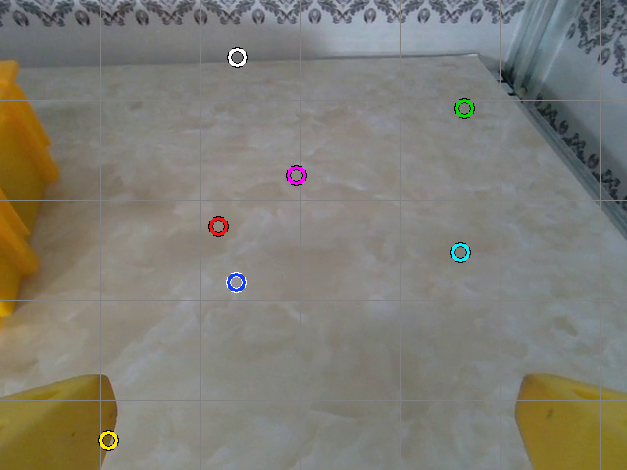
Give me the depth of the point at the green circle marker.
Around 39.8 centimeters.
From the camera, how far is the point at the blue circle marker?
Around 25.4 centimeters.
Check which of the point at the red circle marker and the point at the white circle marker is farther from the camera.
The point at the white circle marker.
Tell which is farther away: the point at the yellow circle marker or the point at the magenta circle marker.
The point at the magenta circle marker.
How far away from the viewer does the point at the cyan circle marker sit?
Around 27.5 centimeters.
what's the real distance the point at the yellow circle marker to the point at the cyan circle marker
Around 23.7 centimeters.
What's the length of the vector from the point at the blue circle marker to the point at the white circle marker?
Around 31.1 centimeters.
